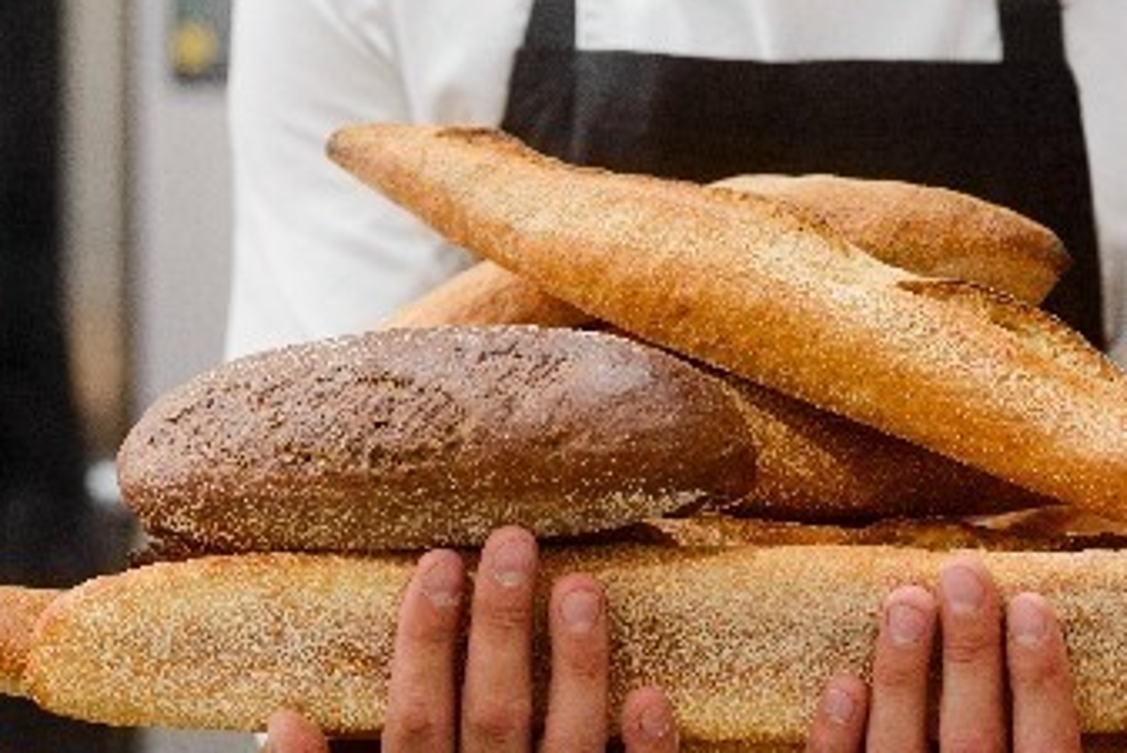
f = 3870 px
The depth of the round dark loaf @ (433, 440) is 149 centimetres.
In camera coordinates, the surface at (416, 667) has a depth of 153 centimetres.
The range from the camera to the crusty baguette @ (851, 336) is 154 centimetres.
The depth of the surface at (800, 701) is 154 centimetres.
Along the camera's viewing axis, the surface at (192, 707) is 155 centimetres out.
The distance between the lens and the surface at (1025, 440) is 151 centimetres.
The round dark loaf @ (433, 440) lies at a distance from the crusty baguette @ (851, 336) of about 17 centimetres.
